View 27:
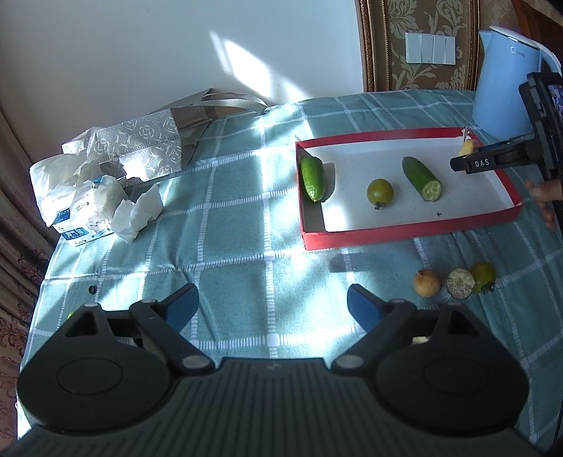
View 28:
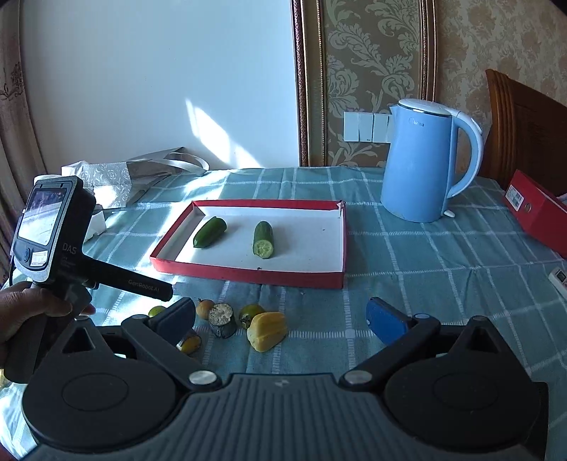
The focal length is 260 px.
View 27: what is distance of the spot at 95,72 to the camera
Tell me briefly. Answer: Maybe 56.4 cm.
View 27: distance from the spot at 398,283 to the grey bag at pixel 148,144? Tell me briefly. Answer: About 46.6 cm apart.
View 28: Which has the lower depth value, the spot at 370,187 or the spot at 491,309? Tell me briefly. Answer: The spot at 491,309 is in front.
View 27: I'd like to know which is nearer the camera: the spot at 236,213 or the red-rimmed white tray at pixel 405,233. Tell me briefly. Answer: Pretty sure it's the red-rimmed white tray at pixel 405,233.
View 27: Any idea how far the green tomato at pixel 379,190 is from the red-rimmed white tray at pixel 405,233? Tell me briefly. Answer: 6.4 cm
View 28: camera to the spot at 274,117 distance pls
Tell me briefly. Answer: Around 77.9 cm.
